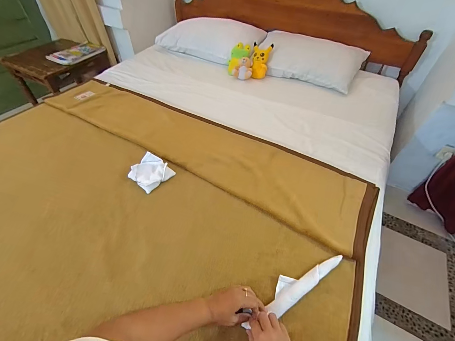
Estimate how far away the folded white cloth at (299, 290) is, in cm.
58.5
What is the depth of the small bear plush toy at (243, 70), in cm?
133.9
